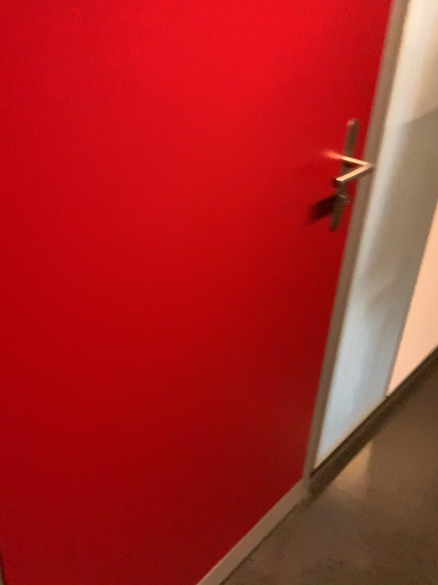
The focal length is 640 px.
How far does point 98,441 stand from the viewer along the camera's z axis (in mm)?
997

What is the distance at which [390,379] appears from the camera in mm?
2290

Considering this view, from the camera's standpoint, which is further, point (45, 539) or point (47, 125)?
point (45, 539)

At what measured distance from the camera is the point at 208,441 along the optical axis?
4.27 feet

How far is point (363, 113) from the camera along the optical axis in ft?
4.18

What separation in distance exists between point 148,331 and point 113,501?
329 millimetres

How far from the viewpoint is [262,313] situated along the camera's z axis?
4.18 ft

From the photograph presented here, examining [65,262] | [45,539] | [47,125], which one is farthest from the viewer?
[45,539]

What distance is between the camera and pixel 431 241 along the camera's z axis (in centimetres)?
201

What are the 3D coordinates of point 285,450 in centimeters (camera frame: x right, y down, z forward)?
(18, 42, 168)

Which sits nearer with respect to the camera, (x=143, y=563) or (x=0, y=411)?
(x=0, y=411)

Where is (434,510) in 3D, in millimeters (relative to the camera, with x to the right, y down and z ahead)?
(635, 640, 1888)

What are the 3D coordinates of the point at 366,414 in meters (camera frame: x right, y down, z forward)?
(0.50, 0.42, 2.20)

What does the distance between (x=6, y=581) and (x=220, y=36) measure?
33.4 inches

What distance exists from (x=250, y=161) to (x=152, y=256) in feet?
0.80

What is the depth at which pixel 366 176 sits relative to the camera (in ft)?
4.68

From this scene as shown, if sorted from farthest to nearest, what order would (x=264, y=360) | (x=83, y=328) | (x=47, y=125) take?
(x=264, y=360)
(x=83, y=328)
(x=47, y=125)

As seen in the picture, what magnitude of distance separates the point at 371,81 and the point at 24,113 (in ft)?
2.65

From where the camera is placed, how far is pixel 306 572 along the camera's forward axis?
1677mm

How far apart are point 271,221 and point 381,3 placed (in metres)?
0.44

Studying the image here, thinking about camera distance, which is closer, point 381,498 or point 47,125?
point 47,125

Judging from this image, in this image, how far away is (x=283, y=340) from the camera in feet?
4.61

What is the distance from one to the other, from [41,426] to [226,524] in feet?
2.68
